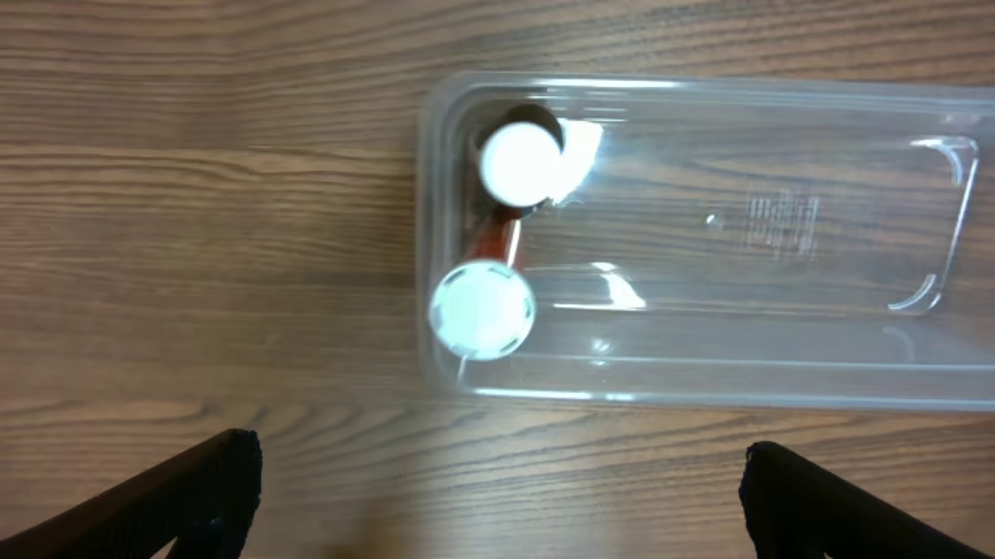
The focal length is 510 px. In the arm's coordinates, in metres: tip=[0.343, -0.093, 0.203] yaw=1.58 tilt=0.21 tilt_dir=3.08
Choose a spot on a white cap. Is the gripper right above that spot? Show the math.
White cap: pixel (482, 308)
Going straight down, the gripper lands at: (492, 330)
Gap right in the image ≈ -0.003 m
Gap up in the image ≈ 0.008 m
Image right, in the arm's axes = (cos(yaw), sin(yaw)) = (cos(1.58), sin(1.58)) = (-0.009, 1.000)
Image up, in the arm's axes = (-sin(yaw), cos(yaw)) = (-1.000, -0.009)
Move = gap right · image right + gap up · image up = -0.003 · (-0.009, 1.000) + 0.008 · (-1.000, -0.009) = (-0.008, -0.003) m
New position = tip + move = (0.343, -0.093) + (-0.008, -0.003) = (0.335, -0.096) m
Distance to move = √((-0.008)² + (-0.003)²) = 0.009 m
Lined up (within 0.02 m)? 0.009 < 0.02, so yes
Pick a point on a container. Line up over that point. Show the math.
Container: pixel (757, 219)
Going straight down, the gripper lands at: (492, 330)
Gap right in the image ≈ 0.157 m
Gap up in the image ≈ 0.022 m
Image right, in the arm's axes = (cos(yaw), sin(yaw)) = (cos(1.58), sin(1.58)) = (-0.009, 1.000)
Image up, in the arm's axes = (-sin(yaw), cos(yaw)) = (-1.000, -0.009)
Move = gap right · image right + gap up · image up = 0.157 · (-0.009, 1.000) + 0.022 · (-1.000, -0.009) = (-0.023, 0.157) m
New position = tip + move = (0.343, -0.093) + (-0.023, 0.157) = (0.320, 0.064) m
Distance to move = √((-0.023)² + 0.157²) = 0.159 m
Lined up before moving (within 0.02 m)? 0.159 ≥ 0.02, so no
